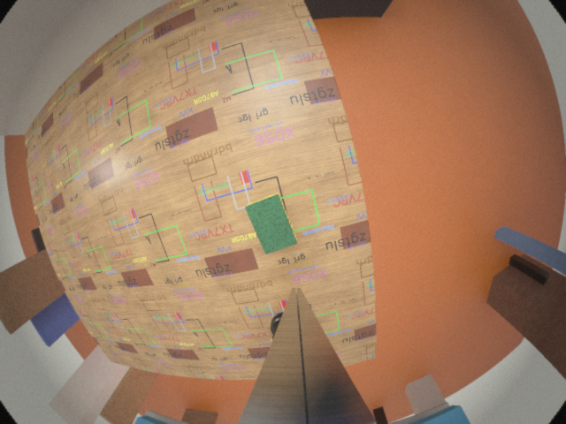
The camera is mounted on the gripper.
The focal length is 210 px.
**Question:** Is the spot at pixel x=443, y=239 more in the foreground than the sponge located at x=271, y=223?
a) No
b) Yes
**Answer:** a)

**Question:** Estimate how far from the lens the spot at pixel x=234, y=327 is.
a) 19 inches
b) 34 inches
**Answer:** a)

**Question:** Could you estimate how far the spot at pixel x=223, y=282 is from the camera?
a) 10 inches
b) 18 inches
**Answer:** b)

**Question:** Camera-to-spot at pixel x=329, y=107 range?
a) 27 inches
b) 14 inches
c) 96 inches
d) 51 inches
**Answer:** b)

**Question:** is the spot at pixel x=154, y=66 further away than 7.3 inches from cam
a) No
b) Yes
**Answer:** b)

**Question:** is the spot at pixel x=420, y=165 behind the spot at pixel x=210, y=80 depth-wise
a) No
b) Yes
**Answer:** b)

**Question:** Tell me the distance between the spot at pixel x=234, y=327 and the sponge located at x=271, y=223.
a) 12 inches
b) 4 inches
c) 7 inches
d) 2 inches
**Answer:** a)

